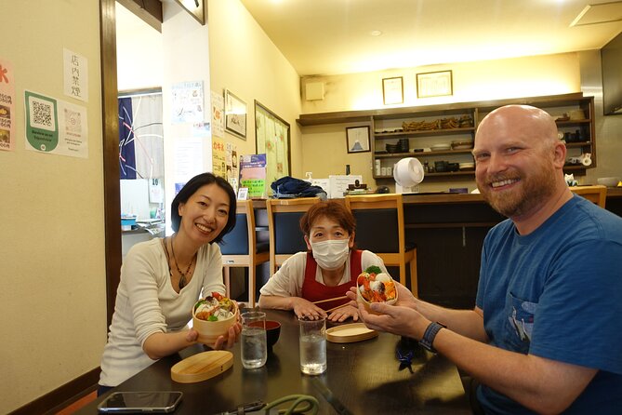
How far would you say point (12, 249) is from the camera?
6.32 feet

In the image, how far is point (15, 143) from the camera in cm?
196

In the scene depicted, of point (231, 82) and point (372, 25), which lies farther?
point (372, 25)

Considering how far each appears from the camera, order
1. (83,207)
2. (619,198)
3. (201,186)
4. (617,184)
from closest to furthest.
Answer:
(201,186)
(83,207)
(619,198)
(617,184)

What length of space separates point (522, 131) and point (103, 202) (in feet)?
7.76

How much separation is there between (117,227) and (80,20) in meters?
1.25

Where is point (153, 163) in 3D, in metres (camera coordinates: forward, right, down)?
(4.74, -1.81, -0.51)

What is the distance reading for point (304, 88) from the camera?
7051 mm

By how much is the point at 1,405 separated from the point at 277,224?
186 cm

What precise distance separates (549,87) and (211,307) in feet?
22.2

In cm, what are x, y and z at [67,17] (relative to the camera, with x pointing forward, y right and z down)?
(231, -137, -107)

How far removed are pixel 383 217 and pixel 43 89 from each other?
213cm

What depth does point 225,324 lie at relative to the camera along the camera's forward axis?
1045mm

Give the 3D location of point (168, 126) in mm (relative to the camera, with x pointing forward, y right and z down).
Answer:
(3910, -1353, -774)

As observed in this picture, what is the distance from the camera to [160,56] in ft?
15.4

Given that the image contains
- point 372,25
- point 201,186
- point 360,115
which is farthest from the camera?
point 360,115

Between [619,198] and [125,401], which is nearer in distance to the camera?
[125,401]

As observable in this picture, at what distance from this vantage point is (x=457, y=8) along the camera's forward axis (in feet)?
15.8

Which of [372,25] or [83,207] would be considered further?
[372,25]

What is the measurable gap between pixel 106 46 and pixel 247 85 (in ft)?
7.43

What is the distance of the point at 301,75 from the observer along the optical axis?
23.1 feet

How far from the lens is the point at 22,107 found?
6.60 feet

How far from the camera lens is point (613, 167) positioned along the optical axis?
606 centimetres
